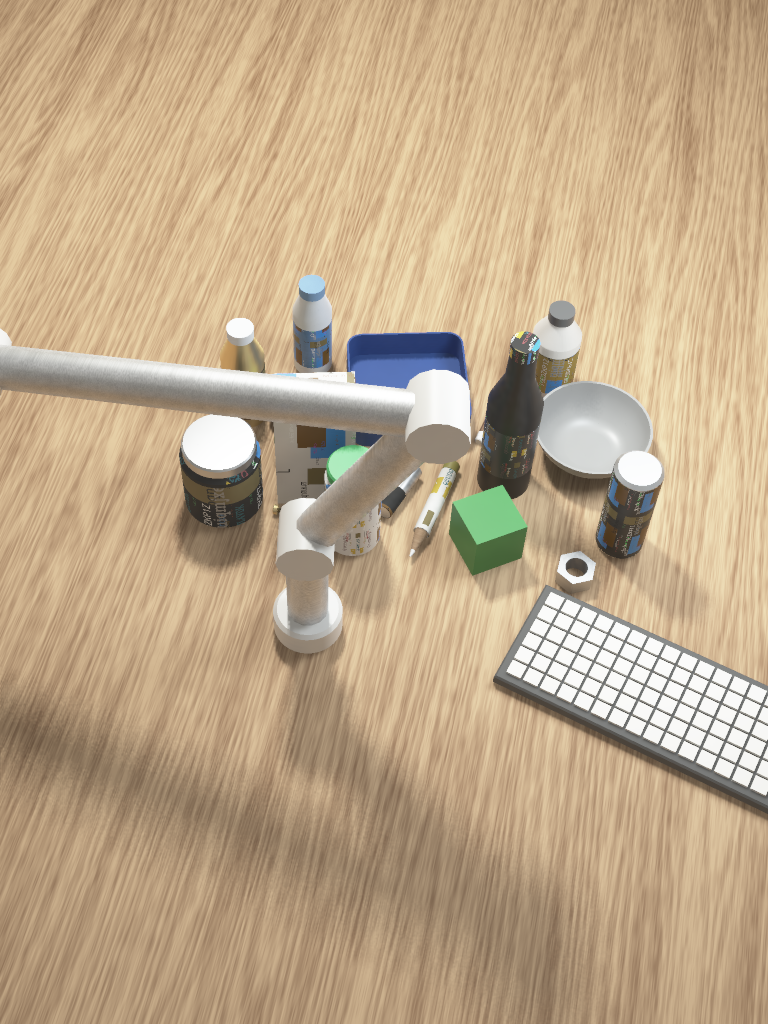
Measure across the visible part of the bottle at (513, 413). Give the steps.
Actual size ≈ 5.8 cm
Endpoints: (486, 409), (540, 418)
Size in pixels = √((540 - 486)² + (418 - 409)²) = 55 px
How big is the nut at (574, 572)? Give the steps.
Actual size ≈ 4.8 cm
Endpoints: (570, 593), (580, 551)
Size in pixels = √((580 - 570)² + (593 - 551)²) = 43 px
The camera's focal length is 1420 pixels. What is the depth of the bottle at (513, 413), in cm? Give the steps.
Distance from the camera = focal length · actual size / size in pixels = 1420 · 5.8 / 55 = 149.7 cm
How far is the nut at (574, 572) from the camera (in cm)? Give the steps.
Distance from the camera = focal length · actual size / size in pixels = 1420 · 4.8 / 43 = 158.5 cm
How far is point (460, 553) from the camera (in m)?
1.562
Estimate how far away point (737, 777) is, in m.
1.400
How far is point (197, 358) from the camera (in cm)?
171.9
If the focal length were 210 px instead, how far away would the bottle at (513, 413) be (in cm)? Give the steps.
Distance from the camera = focal length · actual size / size in pixels = 210 · 5.8 / 55 = 22.1 cm
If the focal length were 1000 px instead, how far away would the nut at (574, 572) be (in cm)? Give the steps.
Distance from the camera = focal length · actual size / size in pixels = 1000 · 4.8 / 43 = 111.6 cm
